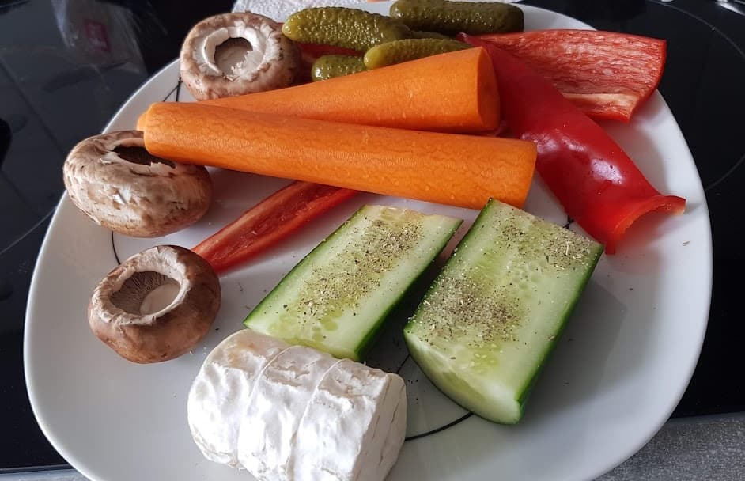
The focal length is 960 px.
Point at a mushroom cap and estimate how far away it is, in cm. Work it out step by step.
Location: (135, 186)
Edge pixels: (64, 165), (206, 210)
Apparent span = √((206 - 64)² + (210 - 165)²) = 149 px
Physical span ≈ 5.5 cm
Distance from the camera = focal length × physical span / apparent span = 960 × 5.5 / 149 = 35.4 cm
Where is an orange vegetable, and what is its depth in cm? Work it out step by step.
Location: (346, 153)
Edge pixels: (144, 127), (530, 178)
Apparent span = √((530 - 144)² + (178 - 127)²) = 389 px
Physical span ≈ 14.6 cm
Distance from the camera = focal length × physical span / apparent span = 960 × 14.6 / 389 = 36.0 cm
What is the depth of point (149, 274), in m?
0.340
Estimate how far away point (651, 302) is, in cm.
31.6
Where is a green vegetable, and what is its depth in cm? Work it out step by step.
Location: (499, 308)
Edge pixels: (451, 397), (546, 223)
Apparent span = √((546 - 451)² + (397 - 223)²) = 198 px
Physical span ≈ 6.2 cm
Distance from the camera = focal length × physical span / apparent span = 960 × 6.2 / 198 = 30.1 cm
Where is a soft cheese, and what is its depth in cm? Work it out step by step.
Location: (228, 392)
Edge pixels: (204, 454), (250, 335)
Apparent span = √((250 - 204)² + (454 - 335)²) = 128 px
Physical span ≈ 3.9 cm
Distance from the camera = focal length × physical span / apparent span = 960 × 3.9 / 128 = 29.2 cm
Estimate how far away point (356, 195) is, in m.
0.370
